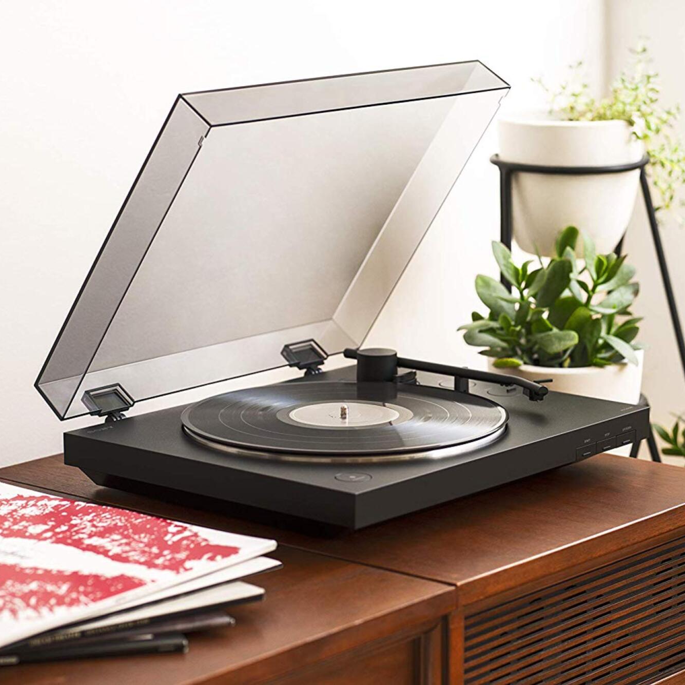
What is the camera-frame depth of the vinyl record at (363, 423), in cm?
245.5
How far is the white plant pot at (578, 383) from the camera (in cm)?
282.7
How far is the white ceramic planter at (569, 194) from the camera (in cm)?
302.0
